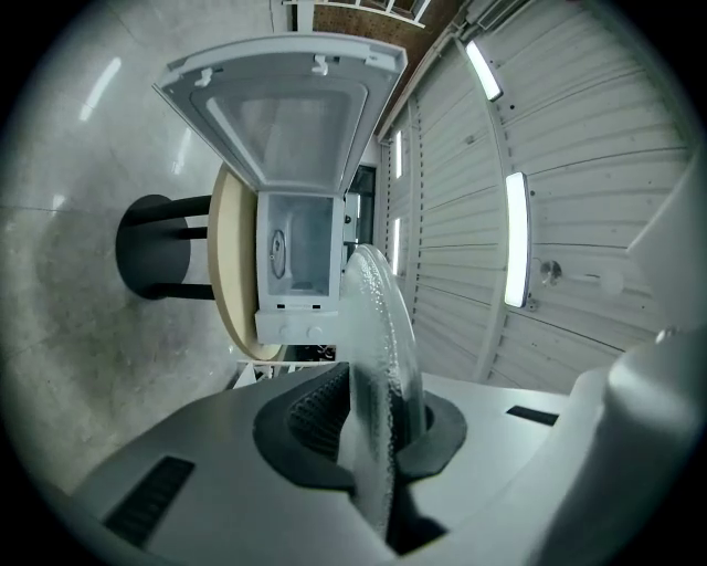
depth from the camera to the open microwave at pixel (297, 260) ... 1.6 ft
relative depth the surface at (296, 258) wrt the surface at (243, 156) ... 0.9 ft
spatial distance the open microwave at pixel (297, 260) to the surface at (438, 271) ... 9.7 ft
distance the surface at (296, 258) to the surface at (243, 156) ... 1.0 ft
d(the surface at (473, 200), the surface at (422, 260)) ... 5.2 ft
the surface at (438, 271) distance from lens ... 9.4 ft
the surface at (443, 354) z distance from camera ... 8.3 ft
